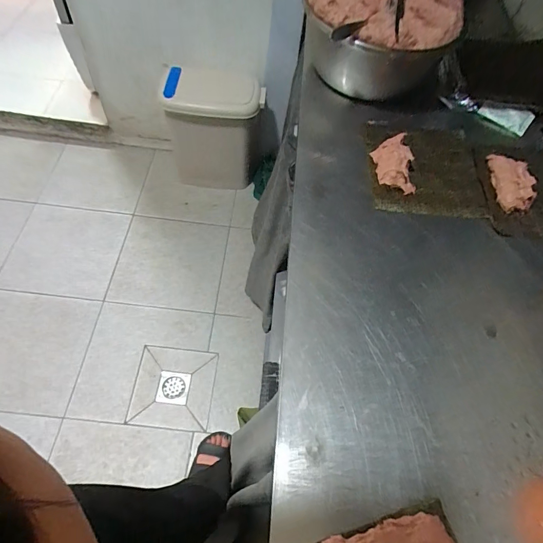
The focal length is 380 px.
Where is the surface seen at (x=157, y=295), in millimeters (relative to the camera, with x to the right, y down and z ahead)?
(-413, 88, 1360)

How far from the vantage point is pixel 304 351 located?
0.460 m

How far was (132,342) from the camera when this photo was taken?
4.163ft

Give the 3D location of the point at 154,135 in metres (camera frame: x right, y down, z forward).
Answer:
(-0.487, -0.567, 1.569)

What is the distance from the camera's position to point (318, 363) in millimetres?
454

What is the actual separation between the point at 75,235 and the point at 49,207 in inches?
6.66

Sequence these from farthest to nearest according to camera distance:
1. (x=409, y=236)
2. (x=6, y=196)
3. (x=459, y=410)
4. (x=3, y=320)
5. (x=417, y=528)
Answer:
(x=6, y=196) > (x=3, y=320) > (x=409, y=236) > (x=459, y=410) > (x=417, y=528)

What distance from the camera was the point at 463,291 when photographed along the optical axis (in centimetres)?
51.5

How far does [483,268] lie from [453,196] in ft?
0.424

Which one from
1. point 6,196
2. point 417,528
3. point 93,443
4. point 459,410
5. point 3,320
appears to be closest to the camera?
point 417,528

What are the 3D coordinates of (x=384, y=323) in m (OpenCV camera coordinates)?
(0.145, 0.067, 0.483)

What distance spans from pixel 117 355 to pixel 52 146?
98.8 centimetres

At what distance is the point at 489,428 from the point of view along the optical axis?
432mm

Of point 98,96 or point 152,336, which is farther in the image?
point 98,96

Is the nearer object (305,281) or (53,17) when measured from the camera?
(305,281)

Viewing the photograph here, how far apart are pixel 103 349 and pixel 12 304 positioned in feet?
1.221

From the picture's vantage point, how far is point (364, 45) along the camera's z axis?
0.585 metres

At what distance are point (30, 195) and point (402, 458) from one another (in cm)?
165.7

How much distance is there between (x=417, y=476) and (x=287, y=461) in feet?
0.457

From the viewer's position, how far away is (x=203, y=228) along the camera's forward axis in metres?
1.544

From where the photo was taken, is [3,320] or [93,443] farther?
[3,320]

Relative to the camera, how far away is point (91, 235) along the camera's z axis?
146.5cm

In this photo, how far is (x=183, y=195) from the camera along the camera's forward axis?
5.091 ft
